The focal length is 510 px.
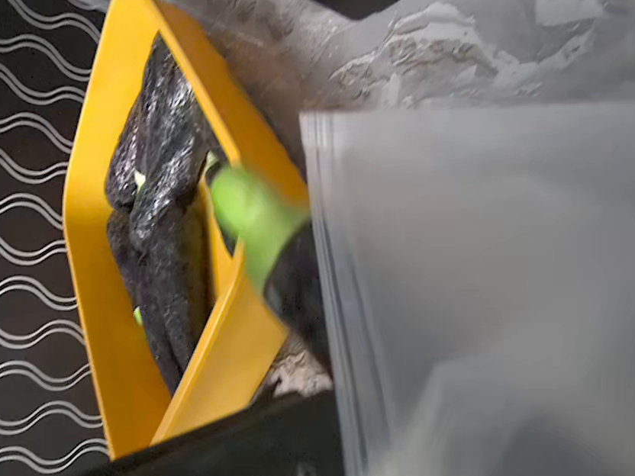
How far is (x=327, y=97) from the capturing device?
0.345 m

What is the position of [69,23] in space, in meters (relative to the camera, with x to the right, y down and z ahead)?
(-0.277, -0.220, 0.644)

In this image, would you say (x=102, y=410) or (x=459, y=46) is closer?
(x=459, y=46)

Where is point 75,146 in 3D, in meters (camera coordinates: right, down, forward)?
(-0.240, -0.081, 0.556)

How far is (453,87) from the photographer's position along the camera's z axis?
26.1 centimetres

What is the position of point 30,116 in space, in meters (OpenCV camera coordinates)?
(-0.304, -0.116, 0.600)

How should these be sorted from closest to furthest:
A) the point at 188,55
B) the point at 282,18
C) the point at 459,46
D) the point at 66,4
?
the point at 459,46, the point at 188,55, the point at 282,18, the point at 66,4

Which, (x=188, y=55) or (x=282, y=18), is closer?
(x=188, y=55)

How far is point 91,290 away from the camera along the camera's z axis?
19.42 inches

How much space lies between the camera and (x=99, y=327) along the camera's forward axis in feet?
1.509

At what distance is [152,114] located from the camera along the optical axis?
1.579 feet

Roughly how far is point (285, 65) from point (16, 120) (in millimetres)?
353

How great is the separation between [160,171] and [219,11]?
5.80 inches

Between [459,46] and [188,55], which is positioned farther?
[188,55]

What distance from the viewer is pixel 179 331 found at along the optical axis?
1.294 feet

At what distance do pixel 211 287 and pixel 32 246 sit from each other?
267 millimetres

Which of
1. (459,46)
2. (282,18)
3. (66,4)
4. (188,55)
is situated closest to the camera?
(459,46)

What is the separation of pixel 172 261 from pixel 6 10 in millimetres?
373

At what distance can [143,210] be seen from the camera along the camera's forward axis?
46.6 centimetres

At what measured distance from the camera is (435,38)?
0.278m

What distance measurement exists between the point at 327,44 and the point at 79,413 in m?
0.452

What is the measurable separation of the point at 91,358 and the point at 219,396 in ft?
0.542

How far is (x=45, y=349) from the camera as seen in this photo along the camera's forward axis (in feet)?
1.841
